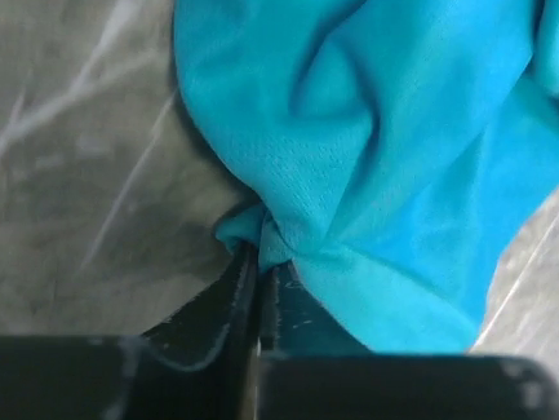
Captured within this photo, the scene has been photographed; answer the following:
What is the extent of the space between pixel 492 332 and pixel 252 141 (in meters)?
0.251

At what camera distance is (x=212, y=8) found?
0.364ft

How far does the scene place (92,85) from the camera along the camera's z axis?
106 mm

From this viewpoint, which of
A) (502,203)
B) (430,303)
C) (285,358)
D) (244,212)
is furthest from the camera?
(502,203)

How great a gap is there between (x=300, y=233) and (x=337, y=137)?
2.7 cm

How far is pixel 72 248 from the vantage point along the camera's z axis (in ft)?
0.390

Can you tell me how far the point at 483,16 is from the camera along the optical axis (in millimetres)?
135

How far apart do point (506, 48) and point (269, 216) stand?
87 millimetres

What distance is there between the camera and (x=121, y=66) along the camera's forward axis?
108mm

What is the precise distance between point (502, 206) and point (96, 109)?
186mm

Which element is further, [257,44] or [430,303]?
[430,303]

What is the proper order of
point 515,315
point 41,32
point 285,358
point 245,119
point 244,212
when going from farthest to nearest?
point 515,315 > point 244,212 > point 245,119 > point 41,32 > point 285,358

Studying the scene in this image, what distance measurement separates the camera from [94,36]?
102mm

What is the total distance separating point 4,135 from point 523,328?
345 millimetres

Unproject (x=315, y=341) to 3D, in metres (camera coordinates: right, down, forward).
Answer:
(0.002, 0.009, 0.035)

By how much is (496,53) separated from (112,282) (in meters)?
0.125

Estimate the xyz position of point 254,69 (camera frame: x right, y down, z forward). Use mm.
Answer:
(-6, -34, 123)

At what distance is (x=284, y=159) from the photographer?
0.124 m

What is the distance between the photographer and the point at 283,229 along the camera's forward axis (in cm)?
13.5

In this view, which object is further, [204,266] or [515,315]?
[515,315]

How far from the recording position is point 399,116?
0.133m

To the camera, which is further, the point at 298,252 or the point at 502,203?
the point at 502,203

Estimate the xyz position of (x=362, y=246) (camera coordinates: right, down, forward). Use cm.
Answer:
(2.6, 1.1, 15.8)
